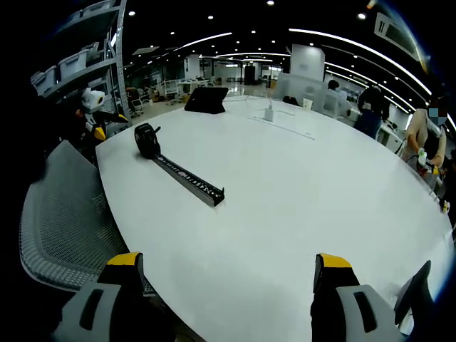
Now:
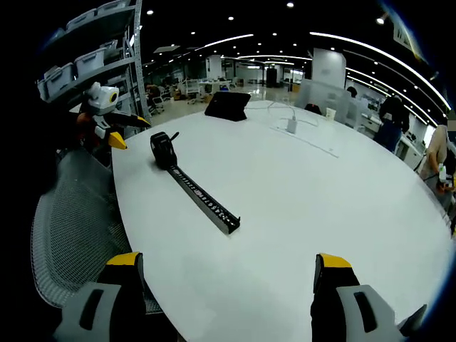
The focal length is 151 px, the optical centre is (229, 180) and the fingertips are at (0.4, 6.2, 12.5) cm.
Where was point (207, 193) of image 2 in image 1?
[191, 173]
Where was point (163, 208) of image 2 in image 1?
[149, 191]
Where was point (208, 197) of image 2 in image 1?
[192, 176]
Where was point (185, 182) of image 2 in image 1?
[169, 167]
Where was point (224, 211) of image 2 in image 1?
[208, 186]
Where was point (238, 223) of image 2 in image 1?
[223, 195]
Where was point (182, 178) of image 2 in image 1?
[165, 163]
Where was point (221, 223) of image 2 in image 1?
[206, 196]
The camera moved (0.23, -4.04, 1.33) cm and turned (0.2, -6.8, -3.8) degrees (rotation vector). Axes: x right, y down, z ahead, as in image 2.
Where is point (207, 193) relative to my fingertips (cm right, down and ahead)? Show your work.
Match in image 1: (191, 173)
Lens distortion: small
Corrected for the turn = (191, 173) rotated by (-0.2, 6.8, 3.8) degrees = (210, 172)
Shift in y = 172 - 193 = -21 px
Pixels from centre = 172 - 180 = -8 px
Depth = (focal length * move down - pixels from centre * move ahead) / shift = (151 * (-4.04) - (-8) * 1.33) / (-21) = (-610.04 - (-10.64)) / (-21) = -599.4 / (-21) = 28.5 cm
Right of the camera = (x - centre x) * depth / focal length = (207 - 229) * 28.5 / 151 = -4.2 cm
Down from the camera = (y - centre y) * depth / focal length = (193 - 180) * 28.5 / 151 = 2.5 cm
From the fingertips = (right, down, depth) - fingertips = (-4.2, 2.5, 28.5) - (0.4, 6.2, 12.5) = (-4.6, -3.7, 16.0) cm
Between the fingers? no
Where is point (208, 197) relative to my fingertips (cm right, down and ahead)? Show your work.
Match in image 1: (192, 176)
Lens distortion: small
Corrected for the turn = (192, 176) rotated by (-0.2, 6.8, 3.8) degrees = (211, 175)
Shift in y = 175 - 197 = -22 px
Pixels from centre = 175 - 180 = -5 px
Depth = (focal length * move down - pixels from centre * move ahead) / shift = (151 * (-4.04) - (-5) * 1.33) / (-22) = (-610.04 - (-6.65)) / (-22) = -603.39 / (-22) = 27.4 cm
Right of the camera = (x - centre x) * depth / focal length = (208 - 229) * 27.4 / 151 = -3.8 cm
Down from the camera = (y - centre y) * depth / focal length = (197 - 180) * 27.4 / 151 = 3.1 cm
From the fingertips = (right, down, depth) - fingertips = (-3.8, 3.1, 27.4) - (0.4, 6.2, 12.5) = (-4.2, -3.1, 14.9) cm
Between the fingers? no
